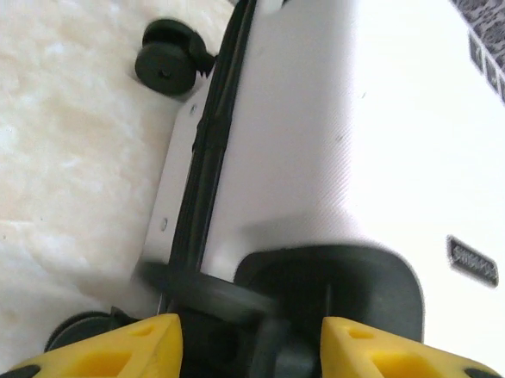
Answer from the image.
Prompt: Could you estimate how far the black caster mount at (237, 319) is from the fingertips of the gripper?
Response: Looks like 0.5 cm.

